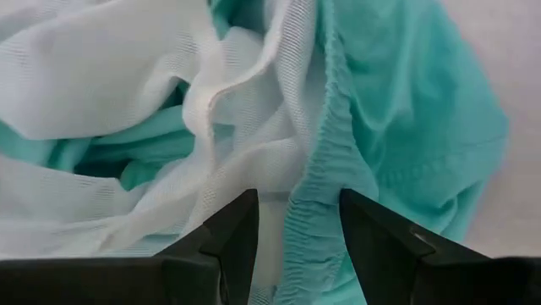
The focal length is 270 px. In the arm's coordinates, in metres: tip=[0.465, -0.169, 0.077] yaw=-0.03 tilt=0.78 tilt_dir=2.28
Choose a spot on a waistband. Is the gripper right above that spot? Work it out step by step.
Waistband: at (319, 183)
Going straight down, the gripper lands at: (298, 203)
Error right in the image ~ 0.011 m
Error up in the image ~ 0.007 m
Image right, in the arm's axes = (cos(yaw), sin(yaw)) = (cos(-0.03), sin(-0.03)) = (1.000, -0.030)
Image up, in the arm's axes = (-sin(yaw), cos(yaw)) = (0.030, 1.000)
Move = error right * image right + error up * image up = 0.011 * (1.000, -0.030) + 0.007 * (0.030, 1.000) = (0.011, 0.007) m
New position = tip + move = (0.465, -0.169) + (0.011, 0.007) = (0.476, -0.162) m
Distance to move = sqrt(0.011**2 + 0.007**2) = 0.013 m
Lined up (within 0.02 m)? 0.013 < 0.02, so yes
